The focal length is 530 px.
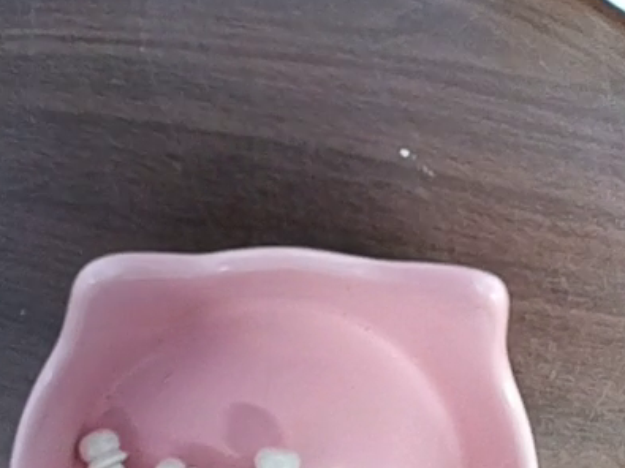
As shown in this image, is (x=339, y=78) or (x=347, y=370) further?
(x=339, y=78)

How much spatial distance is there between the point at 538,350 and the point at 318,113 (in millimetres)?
105

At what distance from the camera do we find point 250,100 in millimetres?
167

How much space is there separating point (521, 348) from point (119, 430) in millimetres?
124

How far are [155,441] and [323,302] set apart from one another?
5.9 centimetres

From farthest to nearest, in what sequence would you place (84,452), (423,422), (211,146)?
(211,146)
(423,422)
(84,452)

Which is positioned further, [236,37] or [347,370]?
[236,37]

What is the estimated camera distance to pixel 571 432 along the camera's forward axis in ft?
0.509

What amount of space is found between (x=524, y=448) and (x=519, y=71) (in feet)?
0.429

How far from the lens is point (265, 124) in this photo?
0.166 m

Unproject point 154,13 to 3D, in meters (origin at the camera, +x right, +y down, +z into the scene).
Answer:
(-0.055, -0.078, 0.171)

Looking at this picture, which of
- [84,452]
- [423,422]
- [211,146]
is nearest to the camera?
[84,452]

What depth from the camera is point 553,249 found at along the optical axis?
0.167 metres

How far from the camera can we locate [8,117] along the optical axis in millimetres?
158

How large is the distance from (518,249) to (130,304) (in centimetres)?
12.1

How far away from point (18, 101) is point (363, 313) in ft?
0.438

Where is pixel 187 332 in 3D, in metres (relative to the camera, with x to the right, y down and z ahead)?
(-0.033, 0.027, 0.139)

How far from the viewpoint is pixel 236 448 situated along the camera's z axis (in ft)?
0.440

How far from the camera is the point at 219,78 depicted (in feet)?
0.551

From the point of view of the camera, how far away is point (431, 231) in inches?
6.45

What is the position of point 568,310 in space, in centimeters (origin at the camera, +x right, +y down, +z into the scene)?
(8.6, 2.5, 16.3)

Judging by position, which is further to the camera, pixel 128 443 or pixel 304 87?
pixel 304 87

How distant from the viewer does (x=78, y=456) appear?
119 mm
